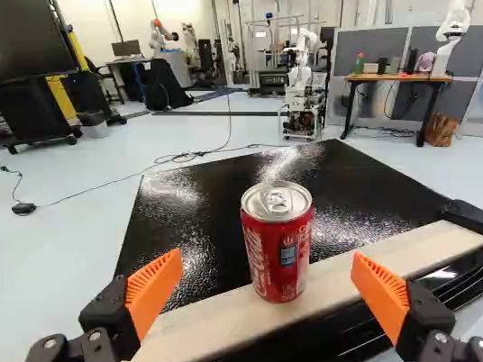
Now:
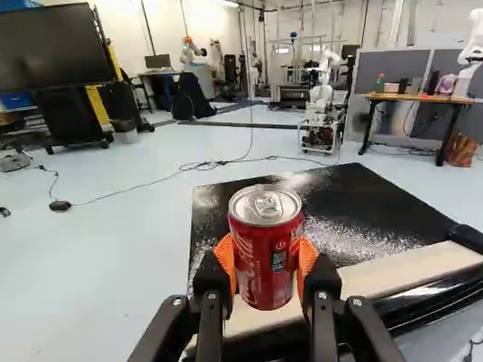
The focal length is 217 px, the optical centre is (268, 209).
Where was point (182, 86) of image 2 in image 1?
[154, 74]
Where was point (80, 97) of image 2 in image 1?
[41, 90]
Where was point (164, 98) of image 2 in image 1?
[135, 88]
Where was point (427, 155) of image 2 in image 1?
[408, 136]
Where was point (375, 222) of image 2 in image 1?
[355, 204]
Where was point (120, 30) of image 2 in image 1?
[83, 15]
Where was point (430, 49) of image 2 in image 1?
[408, 26]
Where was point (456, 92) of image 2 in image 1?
[435, 70]
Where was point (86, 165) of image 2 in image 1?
[53, 163]
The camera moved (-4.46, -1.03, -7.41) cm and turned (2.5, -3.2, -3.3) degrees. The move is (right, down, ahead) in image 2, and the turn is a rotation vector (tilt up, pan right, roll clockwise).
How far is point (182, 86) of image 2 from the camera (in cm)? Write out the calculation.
Match in image 1: (154, 74)
Lens distortion: small
Without the rotation = (154, 74) rotated by (-2.5, 3.2, 3.3) degrees = (179, 84)
Shift in x = 179 - 182 = -3 px, too small to triangulate
Estimated depth ≈ 485.5 cm
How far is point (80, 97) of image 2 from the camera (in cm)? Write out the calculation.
Match in image 1: (41, 90)
Lens distortion: too large to triangulate
Estimated depth ≈ 305.4 cm
